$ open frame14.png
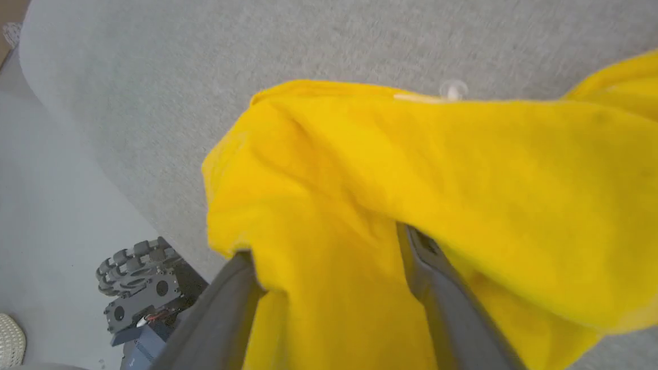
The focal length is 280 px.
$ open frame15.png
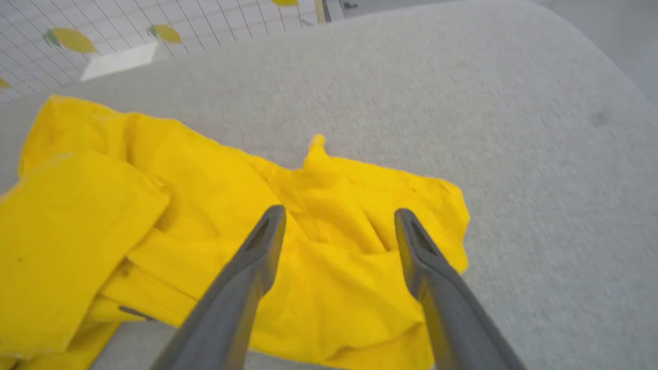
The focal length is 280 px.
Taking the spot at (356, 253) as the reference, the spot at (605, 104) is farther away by 7.3 centimetres.
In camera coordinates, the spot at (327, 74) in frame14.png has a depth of 15.2 centimetres.
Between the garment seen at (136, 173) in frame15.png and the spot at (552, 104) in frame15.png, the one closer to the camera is the garment seen at (136, 173) in frame15.png.
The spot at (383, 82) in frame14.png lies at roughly 14.1 centimetres from the camera.
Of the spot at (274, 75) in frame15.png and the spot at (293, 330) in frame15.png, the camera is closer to the spot at (293, 330) in frame15.png.
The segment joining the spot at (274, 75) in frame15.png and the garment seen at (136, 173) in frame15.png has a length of 16.1 centimetres.
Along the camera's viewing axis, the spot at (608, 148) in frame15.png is 21.4 centimetres out.
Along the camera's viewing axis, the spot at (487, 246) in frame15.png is 18.0 centimetres out.
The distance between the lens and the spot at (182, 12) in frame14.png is 19.9 centimetres.
